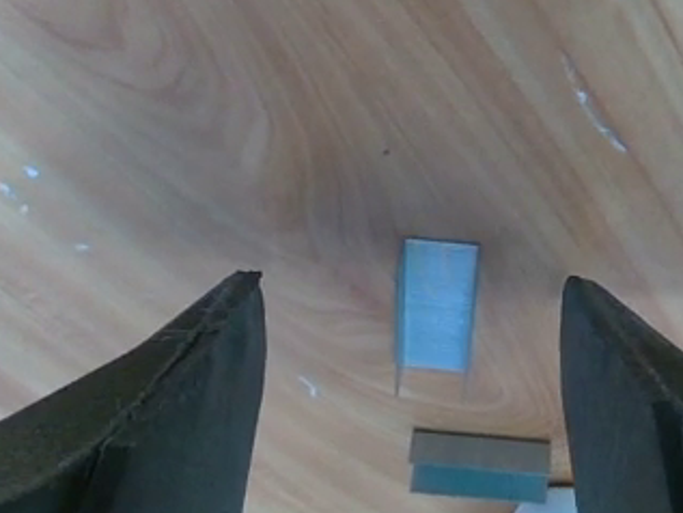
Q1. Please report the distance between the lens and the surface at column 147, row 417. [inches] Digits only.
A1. 3.6

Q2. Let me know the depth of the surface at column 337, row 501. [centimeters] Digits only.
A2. 22.5

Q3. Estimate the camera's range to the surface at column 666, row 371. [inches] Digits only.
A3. 4.0

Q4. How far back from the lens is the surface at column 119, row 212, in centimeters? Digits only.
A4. 15.8

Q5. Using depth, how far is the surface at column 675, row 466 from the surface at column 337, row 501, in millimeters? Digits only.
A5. 150

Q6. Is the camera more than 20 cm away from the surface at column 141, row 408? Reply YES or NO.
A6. NO

